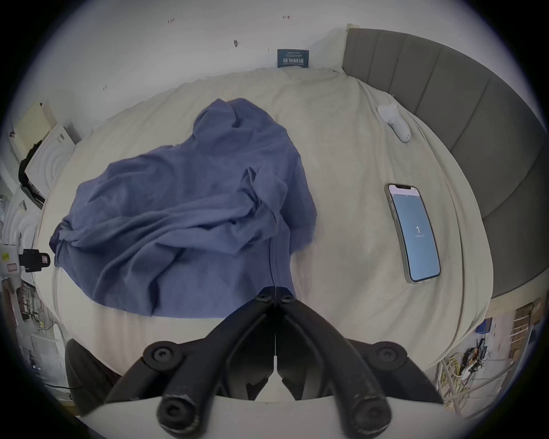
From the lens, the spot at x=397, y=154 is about 220 mm away.
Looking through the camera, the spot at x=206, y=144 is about 234 mm away.
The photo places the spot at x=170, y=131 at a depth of 287 mm.
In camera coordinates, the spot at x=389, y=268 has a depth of 142 mm.
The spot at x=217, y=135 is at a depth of 233 mm.
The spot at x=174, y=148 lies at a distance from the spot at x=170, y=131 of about 106 mm.
